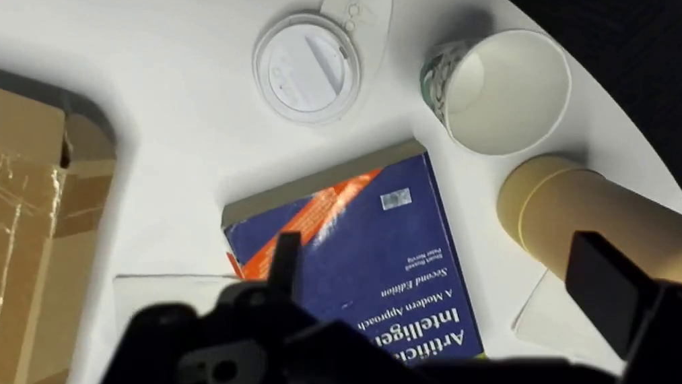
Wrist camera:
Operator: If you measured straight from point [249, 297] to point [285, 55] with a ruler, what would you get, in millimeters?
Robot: approx 327 mm
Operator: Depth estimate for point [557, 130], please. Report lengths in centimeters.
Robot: It's roughly 47.7 cm from the lens.
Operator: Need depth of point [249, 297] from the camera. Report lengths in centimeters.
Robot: The depth is 11.4 cm.
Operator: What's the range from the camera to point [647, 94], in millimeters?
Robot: Roughly 1397 mm from the viewpoint.
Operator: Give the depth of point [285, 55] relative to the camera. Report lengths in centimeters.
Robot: Point [285, 55] sits about 40.9 cm away.
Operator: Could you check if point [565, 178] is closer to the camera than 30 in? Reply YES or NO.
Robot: YES
